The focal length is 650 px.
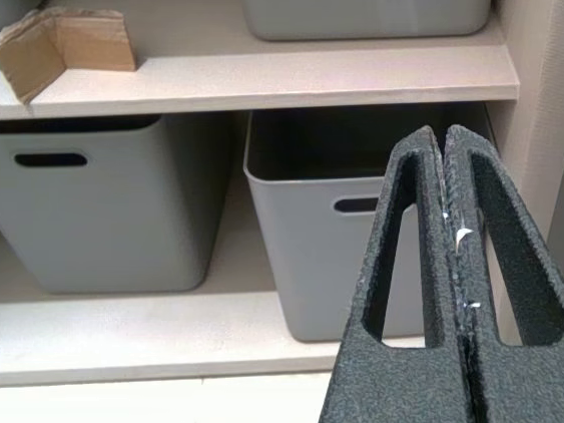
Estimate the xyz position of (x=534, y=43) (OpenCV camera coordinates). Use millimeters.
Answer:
(191, -127, 456)

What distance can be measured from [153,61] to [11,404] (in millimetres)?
509

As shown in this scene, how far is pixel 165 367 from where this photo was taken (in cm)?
84.9

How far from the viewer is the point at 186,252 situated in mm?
854

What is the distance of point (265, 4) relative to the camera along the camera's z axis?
565 mm

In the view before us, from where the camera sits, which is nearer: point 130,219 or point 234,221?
point 130,219

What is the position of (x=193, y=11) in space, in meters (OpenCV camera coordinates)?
(-0.086, -0.200, 0.650)

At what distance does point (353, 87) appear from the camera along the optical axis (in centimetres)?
54.1

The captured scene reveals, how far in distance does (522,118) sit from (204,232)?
495 millimetres

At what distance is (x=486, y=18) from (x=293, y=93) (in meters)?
0.192

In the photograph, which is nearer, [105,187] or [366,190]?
[366,190]

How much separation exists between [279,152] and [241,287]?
0.650ft

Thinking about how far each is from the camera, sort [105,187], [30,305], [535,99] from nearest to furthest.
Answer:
[535,99]
[105,187]
[30,305]

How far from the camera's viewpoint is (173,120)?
745 millimetres

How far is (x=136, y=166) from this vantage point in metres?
0.742

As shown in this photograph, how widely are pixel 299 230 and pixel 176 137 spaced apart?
198mm

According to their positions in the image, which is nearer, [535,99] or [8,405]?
[535,99]

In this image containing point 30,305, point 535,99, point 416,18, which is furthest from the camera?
point 30,305

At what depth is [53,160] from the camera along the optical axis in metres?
0.757

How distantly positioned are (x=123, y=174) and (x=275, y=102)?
0.265 m

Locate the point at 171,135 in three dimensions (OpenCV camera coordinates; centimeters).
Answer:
(-12.0, -8.5, 74.3)

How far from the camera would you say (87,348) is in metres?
0.872

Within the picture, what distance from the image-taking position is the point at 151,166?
0.744 metres
